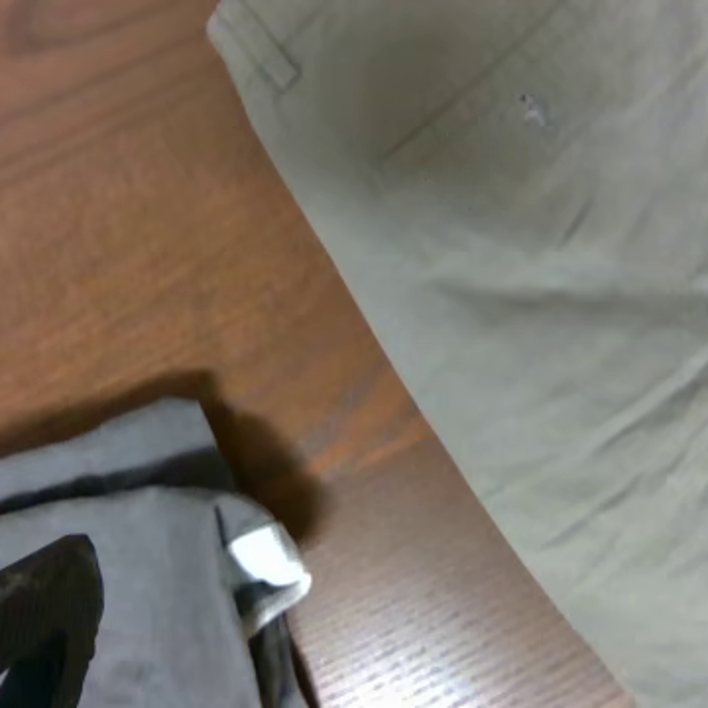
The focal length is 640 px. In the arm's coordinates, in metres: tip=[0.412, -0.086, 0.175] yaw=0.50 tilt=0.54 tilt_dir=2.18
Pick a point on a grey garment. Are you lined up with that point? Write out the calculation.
Grey garment: at (128, 484)
Spot straight below the gripper: (438, 476)
Error right in the image ≈ -0.135 m
Error up in the image ≈ -0.005 m
Image right, in the arm's axes = (cos(yaw), sin(yaw)) = (cos(0.50), sin(0.50)) = (0.878, 0.479)
Image up, in the arm's axes = (-sin(yaw), cos(yaw)) = (-0.479, 0.878)
Move = error right * image right + error up * image up = -0.135 * (0.878, 0.479) + (-0.005) * (-0.479, 0.878) = (-0.116, -0.069) m
Target = tip + move = (0.412, -0.086) + (-0.116, -0.069) = (0.296, -0.155) m
Length of the move = sqrt((-0.116)^2 + (-0.069)^2) = 0.135 m
Lined up (within 0.02 m)? 0.135 >= 0.02, so no
